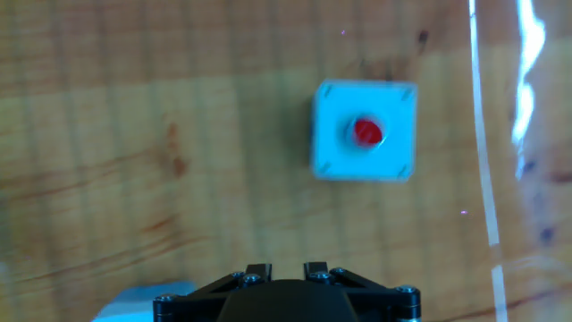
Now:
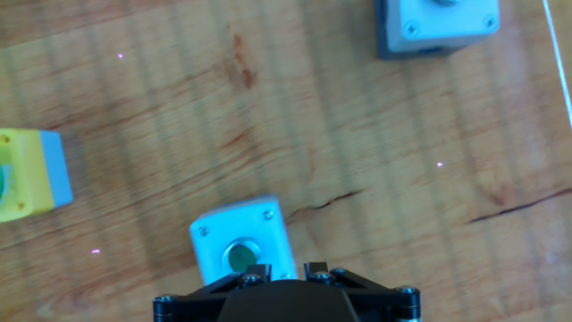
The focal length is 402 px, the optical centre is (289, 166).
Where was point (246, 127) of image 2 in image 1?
[171, 213]
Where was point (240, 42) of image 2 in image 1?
[175, 131]
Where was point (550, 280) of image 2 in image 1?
out of view
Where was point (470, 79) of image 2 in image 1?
[396, 195]
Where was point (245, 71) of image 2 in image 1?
[176, 159]
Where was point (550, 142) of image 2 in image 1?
[467, 265]
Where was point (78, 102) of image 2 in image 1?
[6, 169]
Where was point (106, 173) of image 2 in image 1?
[27, 242]
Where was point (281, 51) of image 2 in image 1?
[215, 144]
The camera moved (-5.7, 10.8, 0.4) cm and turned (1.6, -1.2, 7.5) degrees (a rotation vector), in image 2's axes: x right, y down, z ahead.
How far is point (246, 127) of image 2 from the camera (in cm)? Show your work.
In image 1: (171, 213)
Lens distortion: small
Corrected for the turn = (171, 213) rotated by (-1.6, 1.2, -7.5) degrees = (187, 239)
Shift in y = 239 - 127 = 112 px
Pixels from centre = 239 - 166 = 73 px
Depth = (focal length × move down - pixels from centre × move ahead) / shift = (402 × 10.8 - 73 × 0.4) / 112 = (4341.6 - 29.2) / 112 = 4312.4 / 112 = 38.5 cm
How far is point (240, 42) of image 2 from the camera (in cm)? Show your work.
In image 1: (175, 131)
Lens distortion: small
Corrected for the turn = (175, 131) rotated by (-1.6, 1.2, -7.5) degrees = (181, 157)
Shift in y = 157 - 42 = 115 px
Pixels from centre = 157 - 166 = -9 px
Depth = (focal length × move down - pixels from centre × move ahead) / shift = (402 × 10.8 - (-9) × 0.4) / 115 = (4341.6 - (-3.6)) / 115 = 4345.2 / 115 = 37.8 cm
